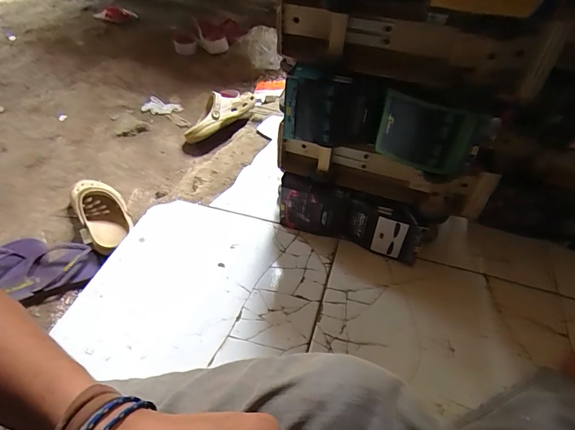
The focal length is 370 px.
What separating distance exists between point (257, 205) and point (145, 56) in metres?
0.901

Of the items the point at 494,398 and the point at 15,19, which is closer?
the point at 494,398

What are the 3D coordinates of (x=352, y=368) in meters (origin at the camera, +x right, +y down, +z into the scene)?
(0.057, 0.135, 0.328)

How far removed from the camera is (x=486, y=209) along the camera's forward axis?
2.428 feet

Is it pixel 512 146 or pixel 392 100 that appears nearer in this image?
pixel 392 100

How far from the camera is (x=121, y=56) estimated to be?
1.340 metres

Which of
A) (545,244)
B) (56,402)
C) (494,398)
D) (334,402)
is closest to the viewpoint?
(56,402)

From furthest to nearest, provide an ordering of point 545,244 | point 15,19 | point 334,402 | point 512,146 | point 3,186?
point 15,19 → point 3,186 → point 545,244 → point 512,146 → point 334,402

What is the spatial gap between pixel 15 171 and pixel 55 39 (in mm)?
711

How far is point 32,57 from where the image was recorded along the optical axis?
128.7 cm

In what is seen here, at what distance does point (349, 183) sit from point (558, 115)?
33.2cm

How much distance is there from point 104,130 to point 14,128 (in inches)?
9.13

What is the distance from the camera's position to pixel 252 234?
739 millimetres

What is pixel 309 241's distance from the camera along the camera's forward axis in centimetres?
73.3

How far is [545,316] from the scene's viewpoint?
638 mm

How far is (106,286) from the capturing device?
65.7 centimetres

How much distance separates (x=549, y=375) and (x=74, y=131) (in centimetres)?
119.0

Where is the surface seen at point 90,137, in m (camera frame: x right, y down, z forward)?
(-0.545, -0.215, 1.037)

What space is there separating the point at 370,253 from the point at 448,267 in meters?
0.149

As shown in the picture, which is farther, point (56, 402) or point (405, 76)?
point (405, 76)

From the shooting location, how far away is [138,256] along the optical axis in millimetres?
704

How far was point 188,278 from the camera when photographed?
0.676 metres

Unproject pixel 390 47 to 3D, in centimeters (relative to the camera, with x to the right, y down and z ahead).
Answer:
(14.4, -23.3, 52.1)
